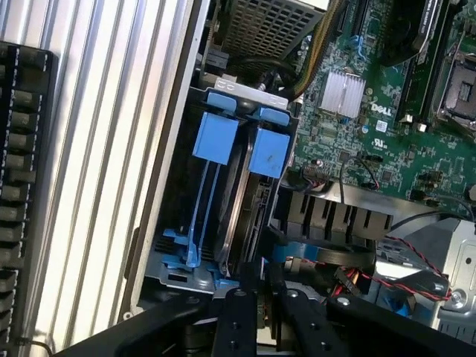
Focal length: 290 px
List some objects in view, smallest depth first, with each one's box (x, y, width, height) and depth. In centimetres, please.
silver heat sink: [222, 0, 107, 58]; 19.7 cm
silver heat sink: [320, 71, 46, 47]; 31.6 cm
green motherboard: [292, 0, 184, 201]; 35.3 cm

